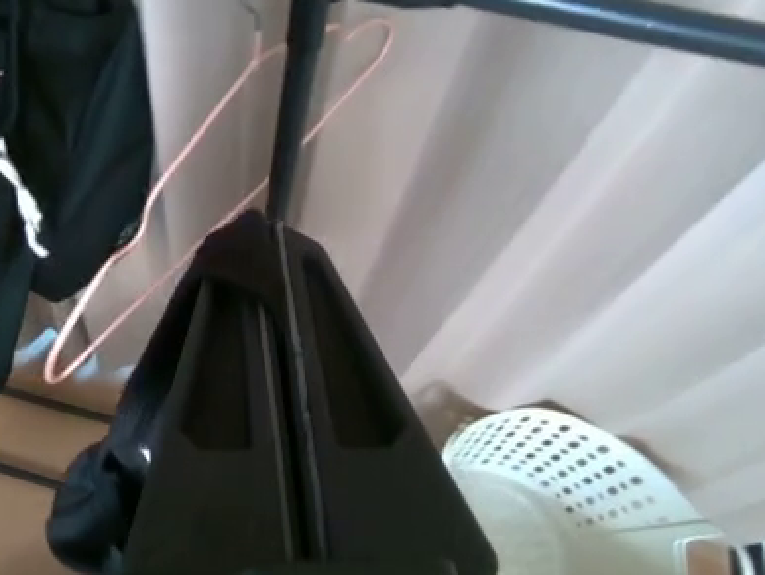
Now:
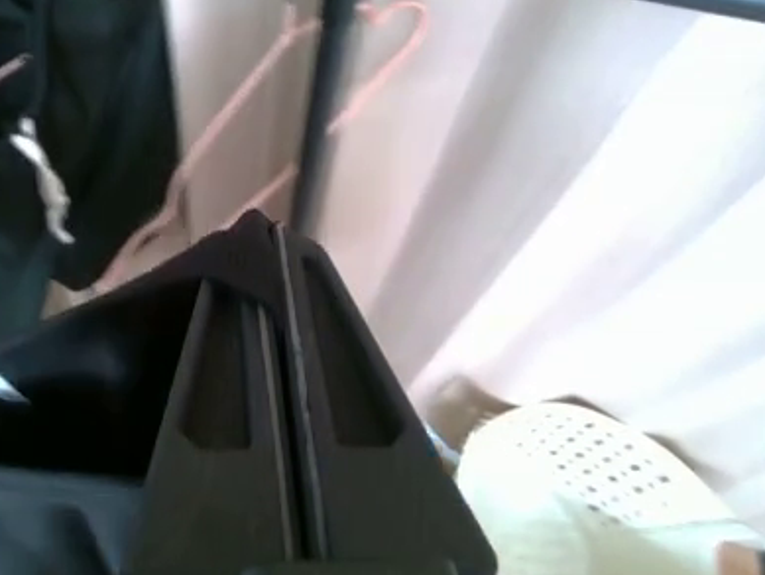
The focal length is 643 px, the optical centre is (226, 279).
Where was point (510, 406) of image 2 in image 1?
[488, 411]
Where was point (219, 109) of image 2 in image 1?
[194, 125]
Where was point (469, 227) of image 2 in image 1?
[443, 238]
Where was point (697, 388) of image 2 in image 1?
[666, 393]
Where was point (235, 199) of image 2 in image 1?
[212, 212]
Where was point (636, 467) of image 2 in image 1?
[610, 469]
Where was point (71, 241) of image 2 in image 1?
[48, 255]
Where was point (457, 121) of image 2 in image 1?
[430, 134]
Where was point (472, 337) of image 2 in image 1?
[449, 345]
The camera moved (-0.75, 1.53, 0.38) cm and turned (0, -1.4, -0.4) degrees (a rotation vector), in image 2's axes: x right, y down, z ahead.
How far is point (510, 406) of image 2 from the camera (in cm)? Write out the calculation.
In image 1: (488, 411)
Lens distortion: small
With the camera's turn undone = (488, 411) rotated by (0, 1.4, 0.4) degrees = (506, 414)
Shift in y = 414 − 406 = 8 px, too small to triangulate
Depth by eye ≈ 115.5 cm
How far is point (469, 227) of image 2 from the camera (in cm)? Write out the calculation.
In image 1: (443, 238)
Lens distortion: small
With the camera's turn undone = (443, 238) rotated by (0, 1.4, 0.4) degrees = (461, 239)
Shift in y = 239 − 227 = 12 px
Pixels from centre = 239 − 279 = -40 px
Depth = (focal length × move down − pixels from centre × move ahead) / shift = (643 × 1.53 − (-40) × 0.38) / 12 = (983.79 − (-15.2)) / 12 = 998.99 / 12 = 83.2 cm
